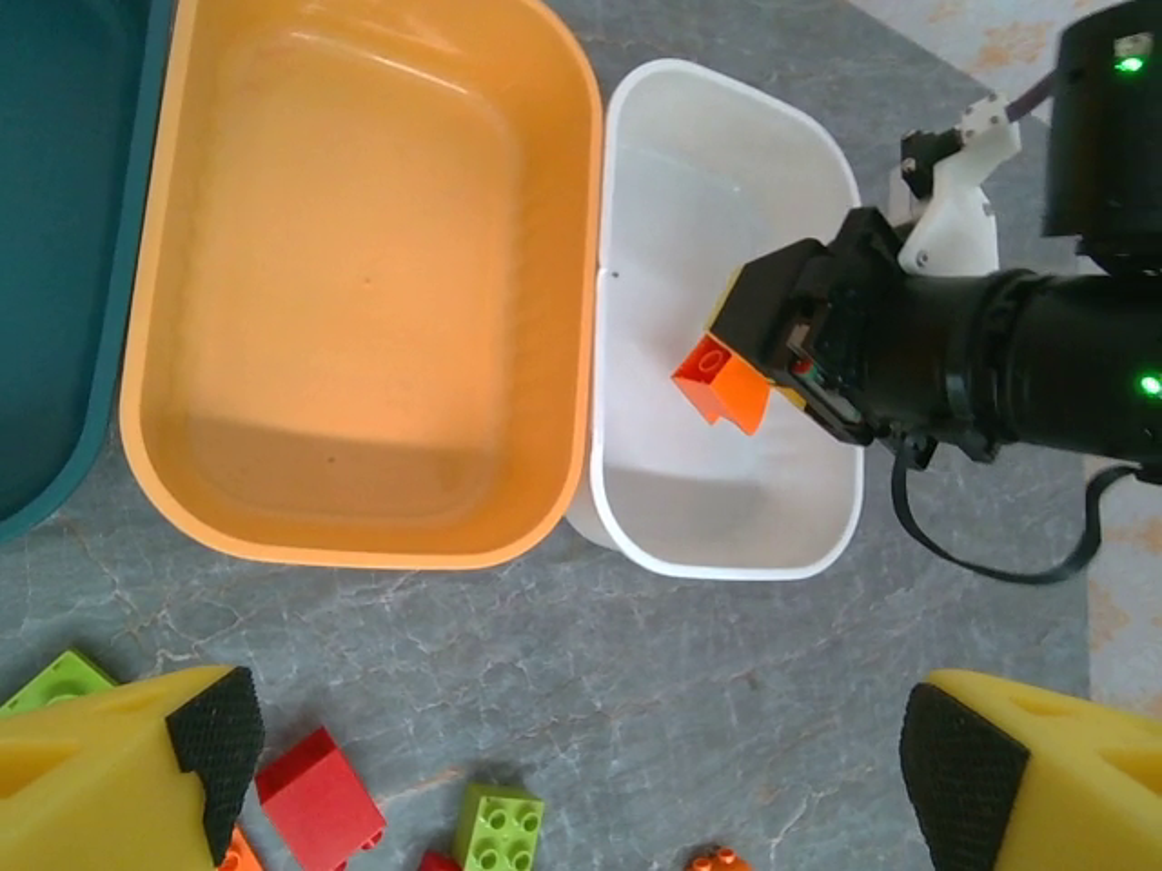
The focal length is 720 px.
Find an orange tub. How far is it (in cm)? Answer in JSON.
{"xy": [356, 391], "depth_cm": 31.3}
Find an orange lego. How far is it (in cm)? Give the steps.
Position in the image: (716, 380)
Endpoints: (687, 359), (761, 418)
Apparent span = sqrt((761 - 687)^2 + (418 - 359)^2) = 95 px
Actual span ≈ 4.6 cm
Depth = focal length * actual span / apparent span = 720 * 4.6 / 95 = 34.9 cm
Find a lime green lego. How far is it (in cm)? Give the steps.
Position in the image: (498, 830)
Endpoints: (458, 824), (535, 835)
Apparent span = sqrt((535 - 458)^2 + (835 - 824)^2) = 78 px
Actual span ≈ 3.4 cm
Depth = focal length * actual span / apparent span = 720 * 3.4 / 78 = 31.4 cm
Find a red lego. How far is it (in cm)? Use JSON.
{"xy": [313, 797], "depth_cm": 26.4}
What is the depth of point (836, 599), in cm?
44.3
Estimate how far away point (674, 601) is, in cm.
38.6
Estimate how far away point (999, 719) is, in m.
0.075
